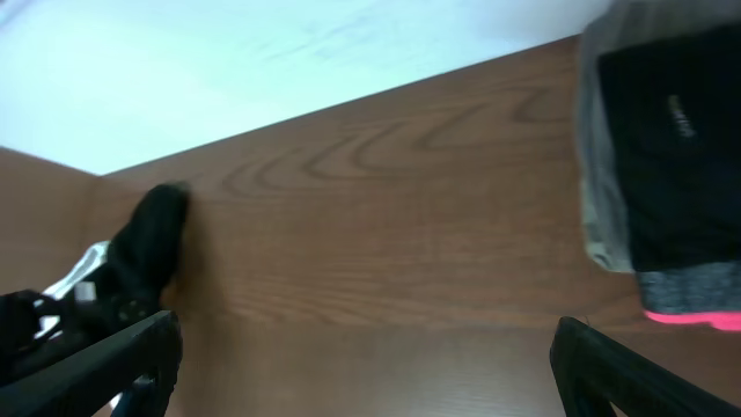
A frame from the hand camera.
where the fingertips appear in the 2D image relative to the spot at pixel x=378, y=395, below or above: Above.
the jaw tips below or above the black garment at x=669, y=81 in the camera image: Below.
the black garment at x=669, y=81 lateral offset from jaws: 27.2 centimeters to the right.
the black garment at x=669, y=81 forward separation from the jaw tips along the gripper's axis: 28.3 centimeters.
